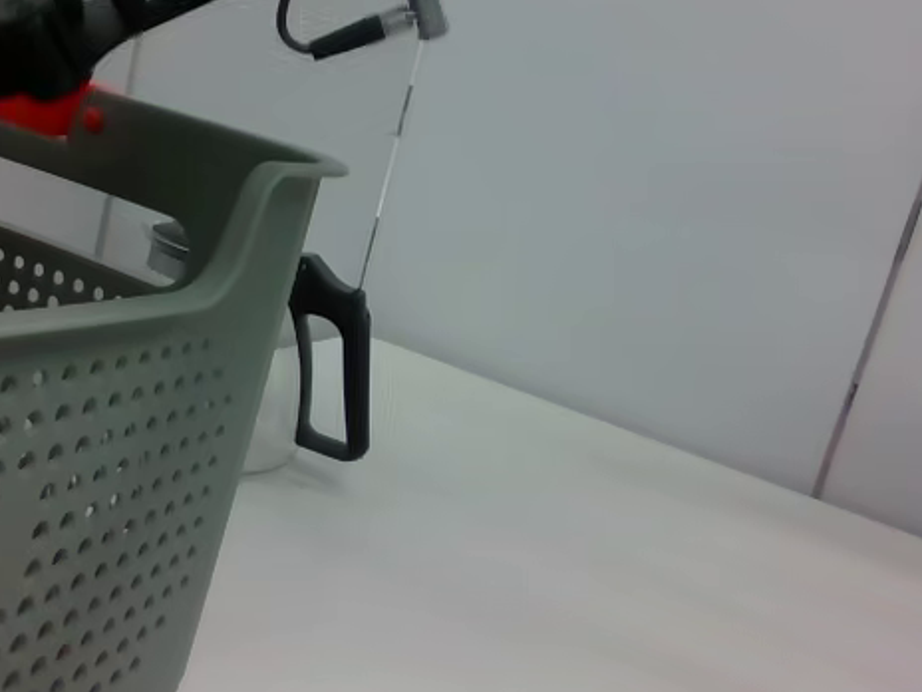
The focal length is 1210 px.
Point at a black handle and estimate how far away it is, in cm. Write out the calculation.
Location: (322, 295)
Opposite edges: (330, 271), (330, 458)
Apparent size = 458 − 271 = 187 px
Physical size ≈ 10.2 cm
Depth = focal length × physical size / apparent size = 1210 × 10.2 / 187 = 66.0 cm
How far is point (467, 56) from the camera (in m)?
0.98
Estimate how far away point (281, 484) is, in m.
0.65
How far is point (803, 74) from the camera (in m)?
0.86
